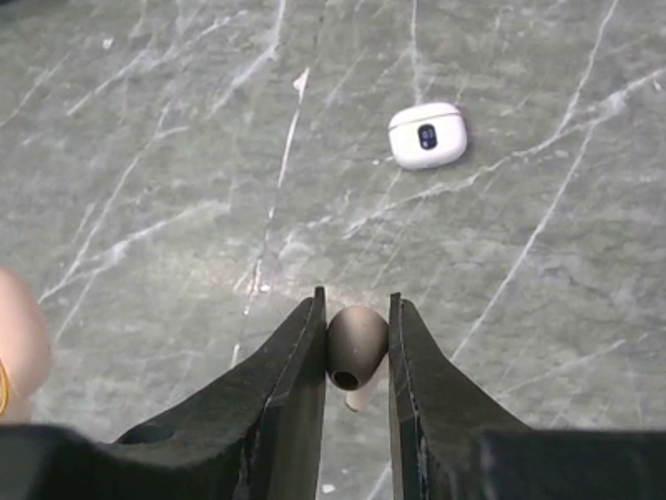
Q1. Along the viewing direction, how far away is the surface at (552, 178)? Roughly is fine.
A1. 45 centimeters

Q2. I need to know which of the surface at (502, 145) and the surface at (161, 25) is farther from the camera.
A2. The surface at (161, 25)

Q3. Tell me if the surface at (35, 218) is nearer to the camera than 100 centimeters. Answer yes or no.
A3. Yes

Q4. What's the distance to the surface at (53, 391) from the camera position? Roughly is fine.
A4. 49 centimeters

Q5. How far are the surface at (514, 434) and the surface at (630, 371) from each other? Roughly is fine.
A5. 42 centimeters

